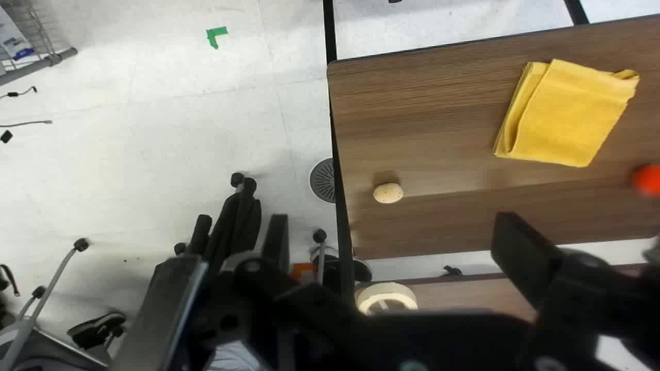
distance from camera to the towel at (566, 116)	0.650 metres
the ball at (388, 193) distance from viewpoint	0.754 metres
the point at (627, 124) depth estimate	0.661 metres
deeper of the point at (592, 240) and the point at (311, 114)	the point at (311, 114)
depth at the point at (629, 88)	0.613 metres
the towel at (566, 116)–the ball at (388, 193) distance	0.337 metres
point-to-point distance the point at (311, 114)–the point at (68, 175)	1.099 metres
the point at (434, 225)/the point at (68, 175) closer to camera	the point at (434, 225)
